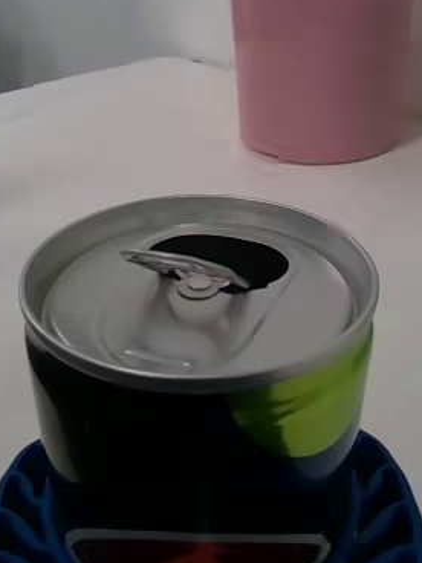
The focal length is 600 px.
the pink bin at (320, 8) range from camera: 0.45 m
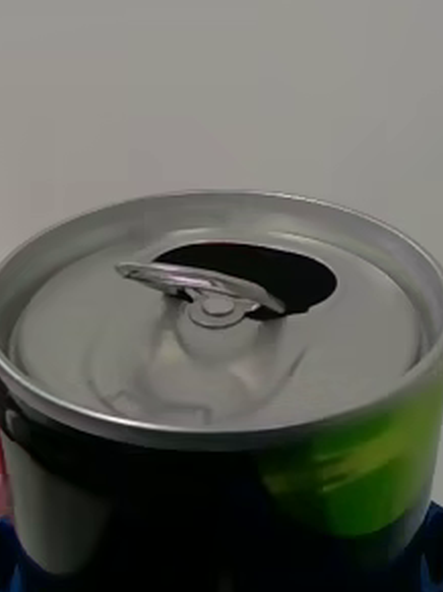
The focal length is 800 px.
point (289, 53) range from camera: 0.27 m
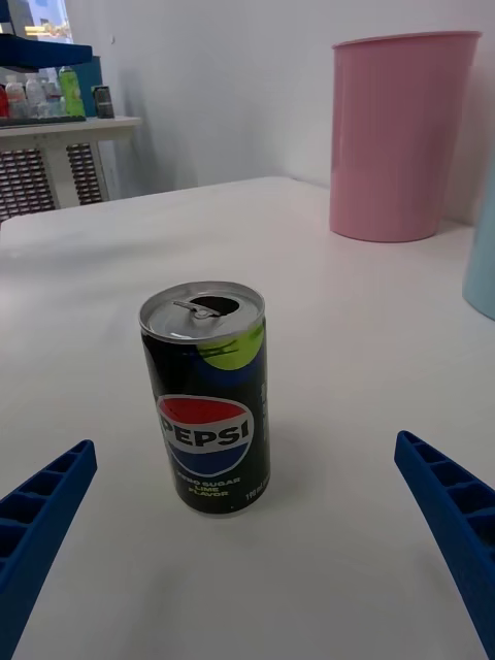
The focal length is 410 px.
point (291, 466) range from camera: 0.22 m
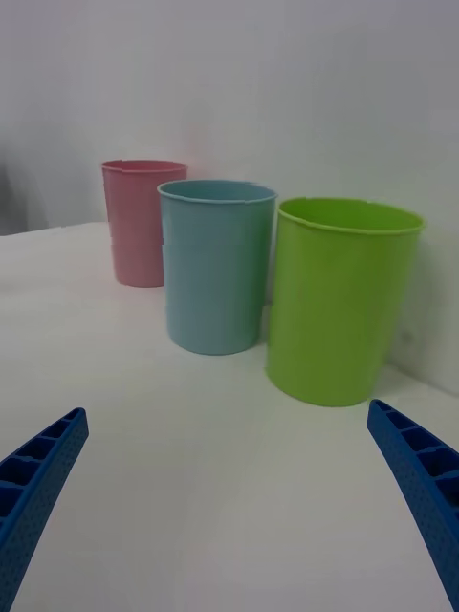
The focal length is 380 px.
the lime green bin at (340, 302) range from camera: 0.39 m
